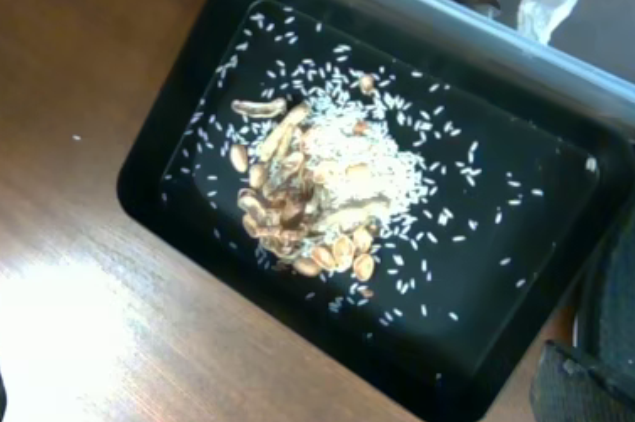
Q1. Pushed sideways the long way to the frame's border, which border does the black tray at pixel (x=437, y=357) hit, left or right?
A1. Left.

Q2. Is the part of the black tray at pixel (x=437, y=357) lost if only the left half of the frame is kept?
A2. Yes.

